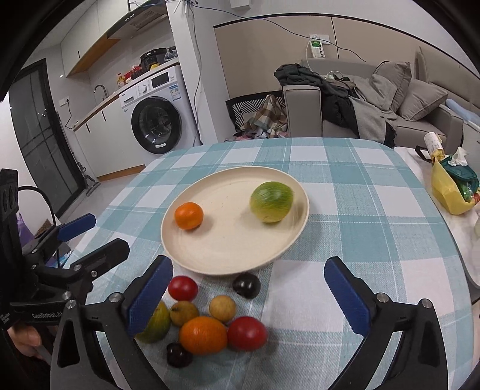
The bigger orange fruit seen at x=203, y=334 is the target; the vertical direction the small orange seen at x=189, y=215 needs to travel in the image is down.
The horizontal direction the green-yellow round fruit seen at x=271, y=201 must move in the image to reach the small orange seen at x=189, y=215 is left.
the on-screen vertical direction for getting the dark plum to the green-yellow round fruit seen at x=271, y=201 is up
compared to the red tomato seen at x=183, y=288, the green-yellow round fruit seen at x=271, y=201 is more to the right in this shot.
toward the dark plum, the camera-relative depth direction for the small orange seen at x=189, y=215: closer
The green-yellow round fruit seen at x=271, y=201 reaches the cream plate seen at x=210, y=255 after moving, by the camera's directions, 72 mm to the left, 64 mm down and 1 mm forward.
